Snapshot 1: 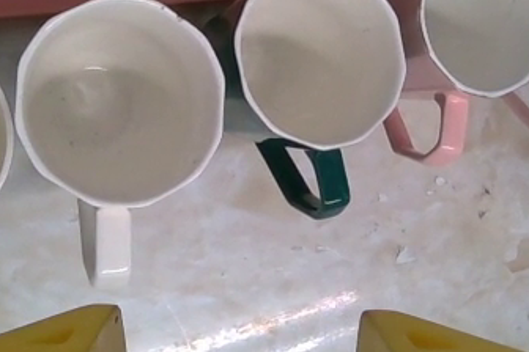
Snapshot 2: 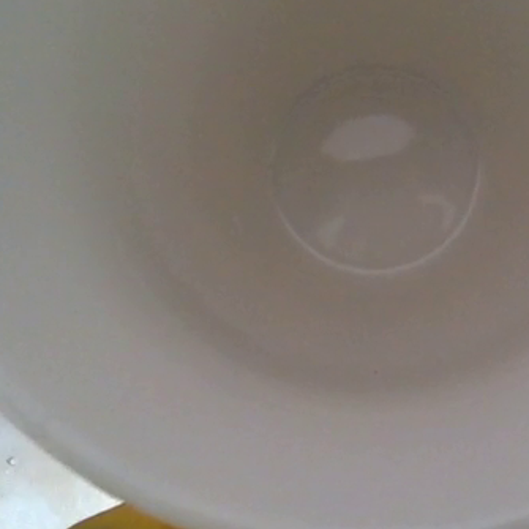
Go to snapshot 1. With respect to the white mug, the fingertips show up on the right side of the frame.
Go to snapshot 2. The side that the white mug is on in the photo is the right.
